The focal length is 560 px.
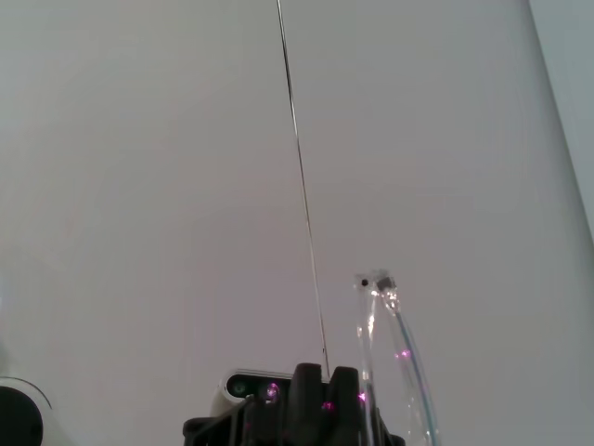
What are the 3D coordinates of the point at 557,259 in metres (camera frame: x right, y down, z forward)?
(0.325, 0.045, 0.726)

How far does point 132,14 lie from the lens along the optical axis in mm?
723

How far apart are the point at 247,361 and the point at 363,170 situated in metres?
0.28

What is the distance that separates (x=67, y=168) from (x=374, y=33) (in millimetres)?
429

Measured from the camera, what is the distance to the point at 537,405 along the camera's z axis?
0.70 metres

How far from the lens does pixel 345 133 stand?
0.73 meters

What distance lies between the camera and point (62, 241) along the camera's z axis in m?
0.68

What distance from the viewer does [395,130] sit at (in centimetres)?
73.3

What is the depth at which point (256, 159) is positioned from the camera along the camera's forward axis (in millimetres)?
714

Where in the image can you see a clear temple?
[368, 354]

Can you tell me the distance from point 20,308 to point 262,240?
0.29 m

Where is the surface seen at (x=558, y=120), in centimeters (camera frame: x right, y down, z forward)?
(33.9, -13.8, 75.4)

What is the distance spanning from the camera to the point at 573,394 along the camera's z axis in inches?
27.64

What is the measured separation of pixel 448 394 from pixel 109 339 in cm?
41.3

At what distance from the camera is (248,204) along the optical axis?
2.314ft
